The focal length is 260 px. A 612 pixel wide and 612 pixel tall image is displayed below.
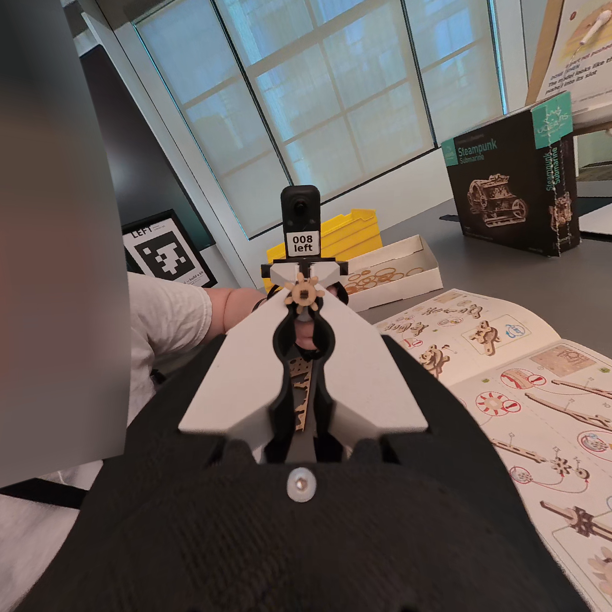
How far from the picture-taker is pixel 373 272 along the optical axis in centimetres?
53.0

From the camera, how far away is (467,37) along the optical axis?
240.1 centimetres

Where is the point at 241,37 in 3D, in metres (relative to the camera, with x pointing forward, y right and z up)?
(2.342, -0.589, 2.449)

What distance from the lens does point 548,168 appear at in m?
0.275

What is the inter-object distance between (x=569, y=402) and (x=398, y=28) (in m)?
3.473

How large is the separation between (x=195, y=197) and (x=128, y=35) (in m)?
1.377

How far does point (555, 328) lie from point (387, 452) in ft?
0.880

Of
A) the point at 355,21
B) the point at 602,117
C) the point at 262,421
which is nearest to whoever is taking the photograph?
the point at 262,421

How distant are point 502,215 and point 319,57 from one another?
3.018 m

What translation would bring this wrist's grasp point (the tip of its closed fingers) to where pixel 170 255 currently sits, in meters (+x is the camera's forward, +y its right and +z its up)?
(0.758, -0.480, 0.166)

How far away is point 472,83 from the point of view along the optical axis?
8.300 ft

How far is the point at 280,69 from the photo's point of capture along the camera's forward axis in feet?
8.002

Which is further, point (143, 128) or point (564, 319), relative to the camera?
point (143, 128)

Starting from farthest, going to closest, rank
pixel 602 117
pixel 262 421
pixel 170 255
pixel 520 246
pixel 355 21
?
pixel 355 21, pixel 170 255, pixel 520 246, pixel 602 117, pixel 262 421

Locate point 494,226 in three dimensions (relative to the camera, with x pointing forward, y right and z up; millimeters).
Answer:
(396, 290, 123)

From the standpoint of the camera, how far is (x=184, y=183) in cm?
254.7

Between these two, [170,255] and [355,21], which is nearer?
[170,255]

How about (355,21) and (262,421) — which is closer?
(262,421)

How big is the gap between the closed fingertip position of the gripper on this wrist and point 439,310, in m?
0.230

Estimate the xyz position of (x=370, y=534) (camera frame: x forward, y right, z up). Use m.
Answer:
(0.044, 0.011, -0.039)

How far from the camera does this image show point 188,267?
963mm

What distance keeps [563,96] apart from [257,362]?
1.297 feet

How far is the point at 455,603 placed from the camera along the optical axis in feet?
0.122

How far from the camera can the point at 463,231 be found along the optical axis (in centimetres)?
48.9

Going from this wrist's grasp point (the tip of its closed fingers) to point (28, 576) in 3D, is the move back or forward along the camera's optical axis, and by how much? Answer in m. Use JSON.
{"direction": "forward", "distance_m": 0.057}

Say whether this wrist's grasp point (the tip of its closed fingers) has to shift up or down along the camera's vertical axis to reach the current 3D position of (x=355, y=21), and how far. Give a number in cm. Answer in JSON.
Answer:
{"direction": "up", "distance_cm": 257.0}

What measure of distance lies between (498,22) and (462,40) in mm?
290
